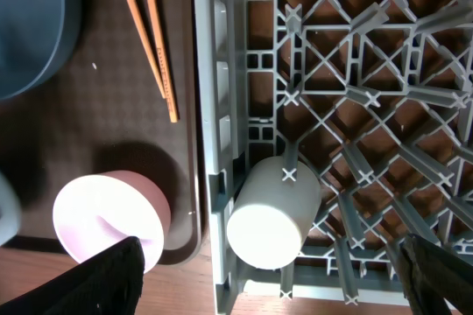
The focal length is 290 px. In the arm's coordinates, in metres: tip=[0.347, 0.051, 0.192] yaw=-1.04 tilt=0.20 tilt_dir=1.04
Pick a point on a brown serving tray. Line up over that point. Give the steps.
Brown serving tray: pixel (87, 126)
Where the gripper would land: (286, 147)
Error right in the picture: about -0.219 m
Error up in the picture: about 0.010 m
Picture right, in the arm's axes = (cos(yaw), sin(yaw)) = (cos(-1.04), sin(-1.04)) = (0.506, -0.862)
Picture up, in the arm's axes = (-sin(yaw), cos(yaw)) = (0.862, 0.506)
Move = error right * picture right + error up * picture up = -0.219 * (0.506, -0.862) + 0.010 * (0.862, 0.506) = (-0.102, 0.194) m
Goal = tip + move = (0.347, 0.051) + (-0.102, 0.194) = (0.245, 0.245) m
Distance to move = sqrt((-0.102)^2 + 0.194^2) = 0.219 m
Lined up to begin with (within 0.02 m)? 0.219 >= 0.02, so no
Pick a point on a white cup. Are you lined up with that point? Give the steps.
White cup: pixel (278, 204)
Where the gripper would land: (286, 147)
Error right in the picture: about -0.002 m
Error up in the picture: about -0.030 m
Picture right, in the arm's axes = (cos(yaw), sin(yaw)) = (cos(-1.04), sin(-1.04)) = (0.506, -0.862)
Picture up, in the arm's axes = (-sin(yaw), cos(yaw)) = (0.862, 0.506)
Move = error right * picture right + error up * picture up = -0.002 * (0.506, -0.862) + (-0.030) * (0.862, 0.506) = (-0.027, -0.013) m
Goal = tip + move = (0.347, 0.051) + (-0.027, -0.013) = (0.320, 0.038) m
Distance to move = sqrt((-0.027)^2 + (-0.013)^2) = 0.030 m
Lined up (within 0.02 m)? 0.030 >= 0.02, so no
